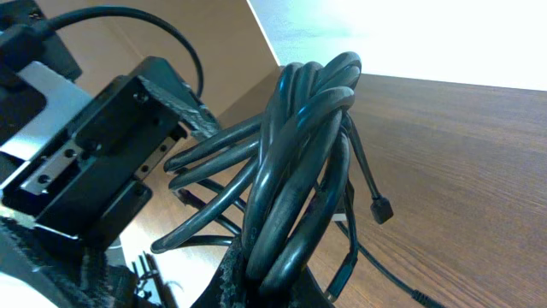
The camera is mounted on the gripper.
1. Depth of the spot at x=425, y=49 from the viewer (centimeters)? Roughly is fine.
Approximately 61 centimeters
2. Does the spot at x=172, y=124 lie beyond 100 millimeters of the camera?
Yes
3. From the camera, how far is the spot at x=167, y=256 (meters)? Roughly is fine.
Approximately 0.63 meters
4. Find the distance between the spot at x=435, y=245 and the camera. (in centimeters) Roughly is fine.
Approximately 40 centimeters
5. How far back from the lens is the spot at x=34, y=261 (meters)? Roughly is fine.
Approximately 0.13 meters
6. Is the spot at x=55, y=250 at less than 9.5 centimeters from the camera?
No
